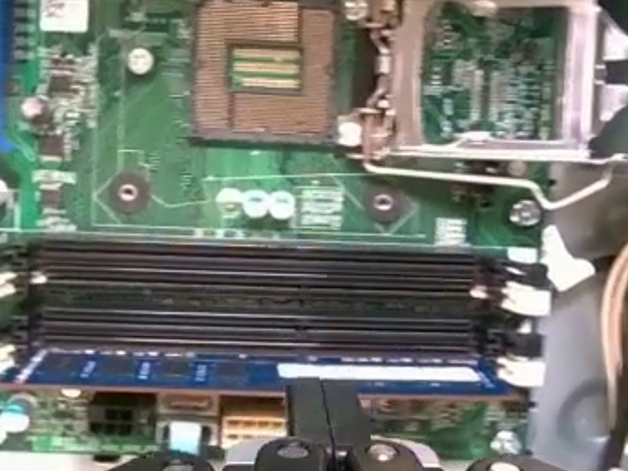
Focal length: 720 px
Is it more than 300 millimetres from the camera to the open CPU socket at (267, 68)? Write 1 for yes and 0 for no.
0
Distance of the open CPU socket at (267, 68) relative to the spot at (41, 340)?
102 millimetres
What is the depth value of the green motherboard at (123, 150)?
206 millimetres
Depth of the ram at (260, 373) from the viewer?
198 millimetres
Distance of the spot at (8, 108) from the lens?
201 millimetres
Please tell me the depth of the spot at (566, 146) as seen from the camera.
195 millimetres
